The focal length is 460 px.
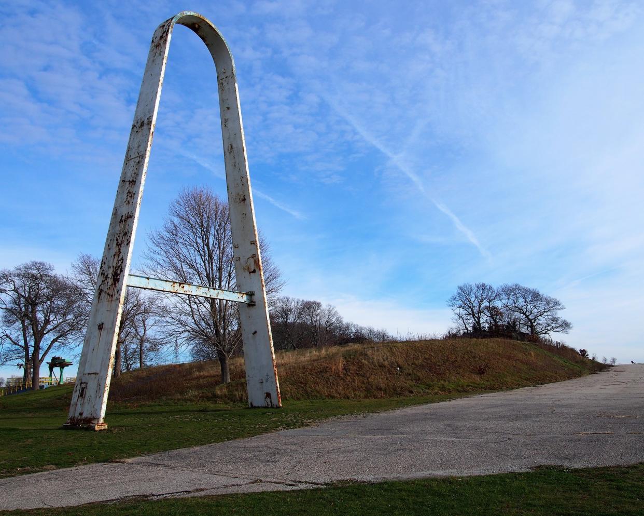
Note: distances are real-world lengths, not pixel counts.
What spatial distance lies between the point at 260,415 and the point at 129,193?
6391 mm

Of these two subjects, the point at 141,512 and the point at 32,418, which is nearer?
the point at 141,512

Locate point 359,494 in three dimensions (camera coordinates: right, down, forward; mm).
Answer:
(341, 2142, 4180)

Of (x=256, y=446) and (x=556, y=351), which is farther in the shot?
(x=556, y=351)

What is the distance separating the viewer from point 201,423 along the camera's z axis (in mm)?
11000

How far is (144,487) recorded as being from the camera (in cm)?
482

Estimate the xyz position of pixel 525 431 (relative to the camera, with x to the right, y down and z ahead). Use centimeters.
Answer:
(325, 276, 736)

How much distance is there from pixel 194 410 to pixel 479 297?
2545 inches

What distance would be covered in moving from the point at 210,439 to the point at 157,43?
9676 millimetres

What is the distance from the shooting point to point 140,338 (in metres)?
33.5

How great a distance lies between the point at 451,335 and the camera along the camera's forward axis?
151 ft

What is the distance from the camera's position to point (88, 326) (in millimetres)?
9836

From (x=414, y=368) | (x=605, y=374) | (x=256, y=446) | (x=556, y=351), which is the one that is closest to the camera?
(x=256, y=446)

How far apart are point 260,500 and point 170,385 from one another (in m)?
17.9

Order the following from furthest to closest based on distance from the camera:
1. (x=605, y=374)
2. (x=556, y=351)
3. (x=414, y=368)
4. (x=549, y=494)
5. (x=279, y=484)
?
(x=556, y=351) > (x=605, y=374) > (x=414, y=368) > (x=279, y=484) > (x=549, y=494)

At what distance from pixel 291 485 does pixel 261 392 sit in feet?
30.0

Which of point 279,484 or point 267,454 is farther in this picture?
point 267,454

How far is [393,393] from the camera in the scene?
66.1ft

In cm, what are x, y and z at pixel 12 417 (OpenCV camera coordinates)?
(-1058, 545, 1576)

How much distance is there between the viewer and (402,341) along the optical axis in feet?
100

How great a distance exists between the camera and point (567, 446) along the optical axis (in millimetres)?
5938

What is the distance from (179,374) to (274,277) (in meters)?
7.65

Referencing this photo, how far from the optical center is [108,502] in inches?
169
